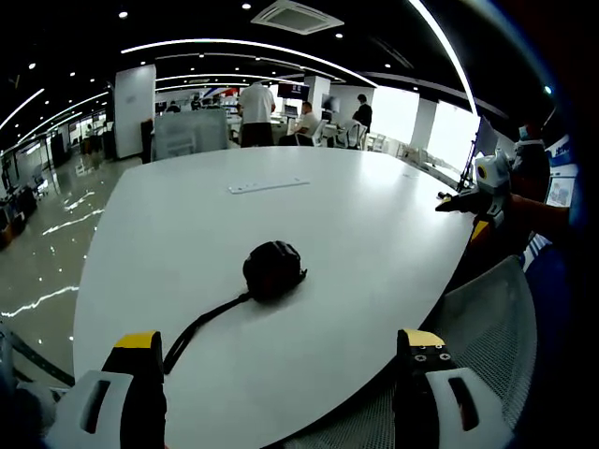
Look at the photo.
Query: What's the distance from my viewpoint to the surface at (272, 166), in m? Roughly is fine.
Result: 0.84 m
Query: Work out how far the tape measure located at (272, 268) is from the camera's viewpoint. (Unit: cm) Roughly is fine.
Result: 27 cm
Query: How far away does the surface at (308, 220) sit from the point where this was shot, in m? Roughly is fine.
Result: 0.51 m
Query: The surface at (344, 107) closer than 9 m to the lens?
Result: Yes
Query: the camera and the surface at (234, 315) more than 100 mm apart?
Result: Yes
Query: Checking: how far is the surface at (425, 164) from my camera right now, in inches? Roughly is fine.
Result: 106 in
